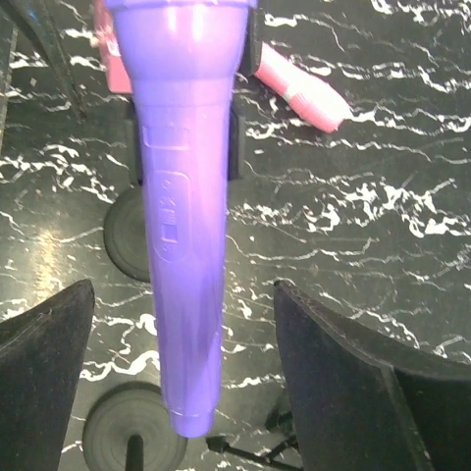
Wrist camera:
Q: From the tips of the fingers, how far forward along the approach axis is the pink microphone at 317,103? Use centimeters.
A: 30.8 centimeters.
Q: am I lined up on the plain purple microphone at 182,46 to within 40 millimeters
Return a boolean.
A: False
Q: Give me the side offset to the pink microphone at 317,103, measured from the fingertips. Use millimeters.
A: 146 millimeters to the right.
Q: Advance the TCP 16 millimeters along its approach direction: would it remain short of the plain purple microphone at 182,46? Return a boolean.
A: True
